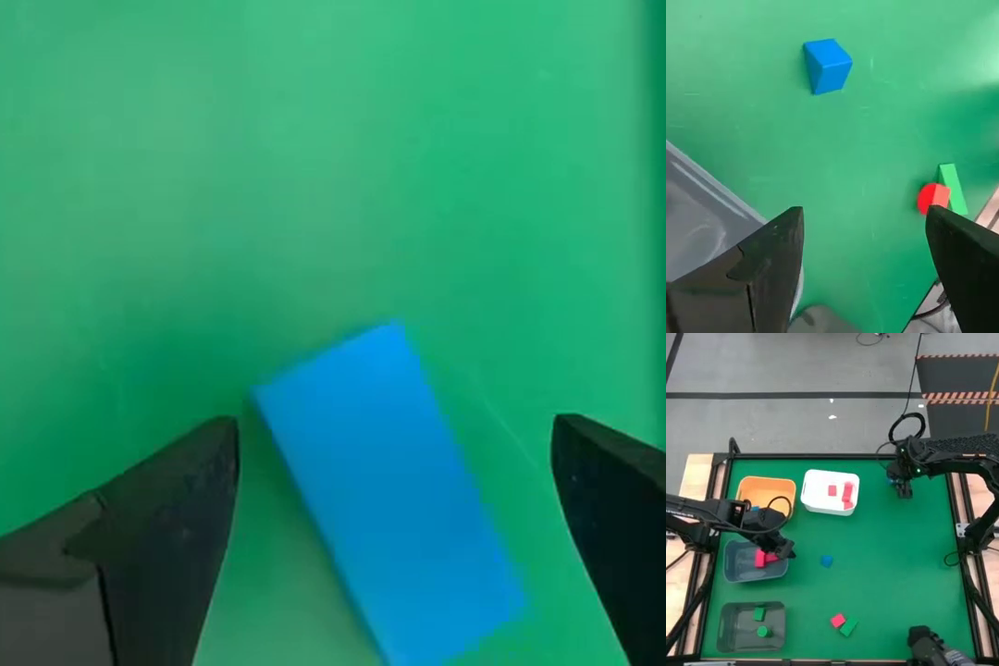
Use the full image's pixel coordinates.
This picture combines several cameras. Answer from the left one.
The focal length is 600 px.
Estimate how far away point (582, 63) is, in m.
0.134
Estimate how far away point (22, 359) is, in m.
0.102
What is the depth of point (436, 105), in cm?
12.5
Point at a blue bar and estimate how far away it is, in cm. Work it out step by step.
Pixel: (388, 489)
Edges: (322, 537), (465, 466)
Apparent size = sqrt((465 - 322)^2 + (537 - 466)^2) = 160 px
Actual size ≈ 2.9 cm
Distance = focal length * actual size / apparent size = 600 * 2.9 / 160 = 10.9 cm
